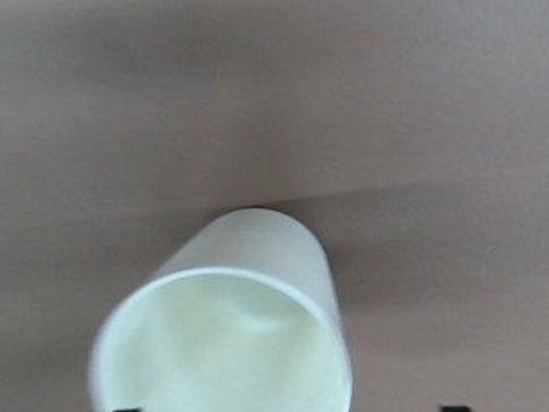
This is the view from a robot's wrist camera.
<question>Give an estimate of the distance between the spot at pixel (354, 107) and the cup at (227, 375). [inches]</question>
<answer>Approximately 4.2 inches.</answer>
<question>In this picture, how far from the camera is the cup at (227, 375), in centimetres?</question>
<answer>It's 23.1 centimetres away.</answer>
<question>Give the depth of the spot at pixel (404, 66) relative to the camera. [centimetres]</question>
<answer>I'd say 23.2 centimetres.</answer>
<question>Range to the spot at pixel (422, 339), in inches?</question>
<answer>Its depth is about 10.5 inches.</answer>
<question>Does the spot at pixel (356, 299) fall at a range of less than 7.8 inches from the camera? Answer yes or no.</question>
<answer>No</answer>
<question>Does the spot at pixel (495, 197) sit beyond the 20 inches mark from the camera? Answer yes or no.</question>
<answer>No</answer>
